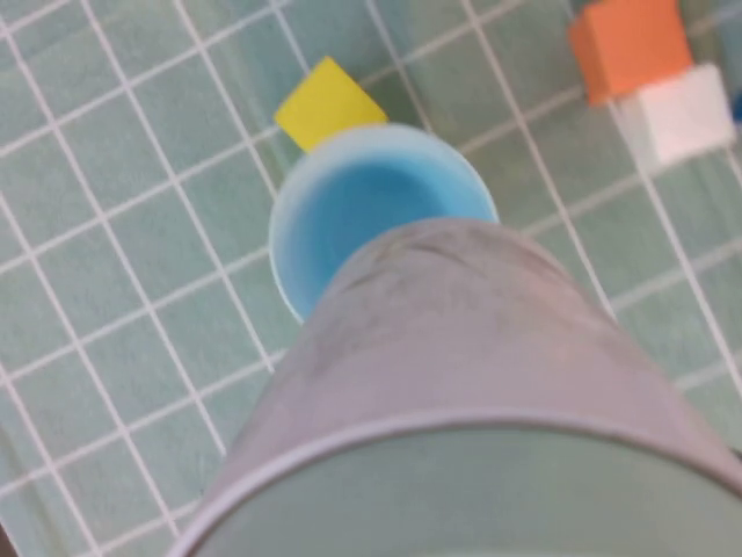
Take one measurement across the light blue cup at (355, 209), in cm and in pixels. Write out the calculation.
Physical span ≈ 7.5 cm
Opposite edges: (270, 254), (461, 155)
Span in the image = √((461 − 270)² + (254 − 155)²) = 215 px
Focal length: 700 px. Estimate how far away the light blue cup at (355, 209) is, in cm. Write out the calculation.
Depth = focal length × physical span ÷ span in the image = 700 × 7.5 ÷ 215 = 24.4 cm
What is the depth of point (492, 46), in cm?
34.2
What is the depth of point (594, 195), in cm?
34.8
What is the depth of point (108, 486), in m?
0.362
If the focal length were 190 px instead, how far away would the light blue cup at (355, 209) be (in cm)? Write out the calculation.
Depth = focal length × physical span ÷ span in the image = 190 × 7.5 ÷ 215 = 6.6 cm
